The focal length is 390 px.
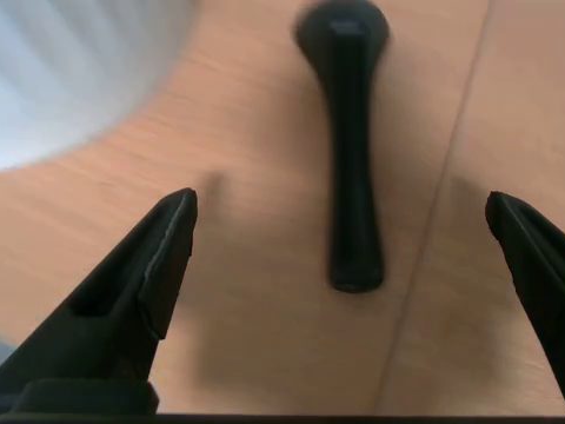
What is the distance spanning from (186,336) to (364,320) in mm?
76

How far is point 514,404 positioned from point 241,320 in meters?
0.119

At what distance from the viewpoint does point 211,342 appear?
0.164 meters

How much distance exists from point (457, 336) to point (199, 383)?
0.109 metres

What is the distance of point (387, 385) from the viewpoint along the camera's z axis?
15.4 centimetres

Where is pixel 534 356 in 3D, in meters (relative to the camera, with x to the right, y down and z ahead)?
(0.109, 0.062, 0.156)

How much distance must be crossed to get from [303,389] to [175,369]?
0.174ft

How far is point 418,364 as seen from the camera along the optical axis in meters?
0.156

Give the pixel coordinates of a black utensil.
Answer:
[347,153]

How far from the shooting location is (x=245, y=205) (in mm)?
168

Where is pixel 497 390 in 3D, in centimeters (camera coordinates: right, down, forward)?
(8.9, 7.4, 15.1)

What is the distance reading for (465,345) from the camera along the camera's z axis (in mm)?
155

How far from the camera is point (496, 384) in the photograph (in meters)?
0.152

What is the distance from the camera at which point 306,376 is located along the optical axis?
15.7cm

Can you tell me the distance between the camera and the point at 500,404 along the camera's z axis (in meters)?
0.149
